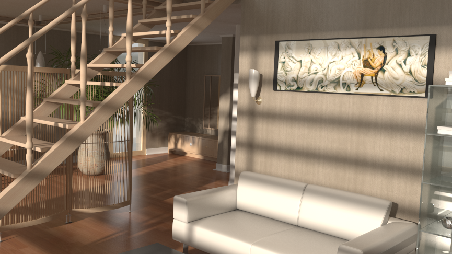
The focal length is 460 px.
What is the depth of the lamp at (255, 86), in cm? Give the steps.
Edges: (253, 69), (256, 103)
True size ≈ 34.8 cm
Apparent size = √((256 − 253)² + (103 − 69)²) = 34 px
Depth = focal length × true size ÷ apparent size = 460 × 34.8 ÷ 34 = 470.8 cm
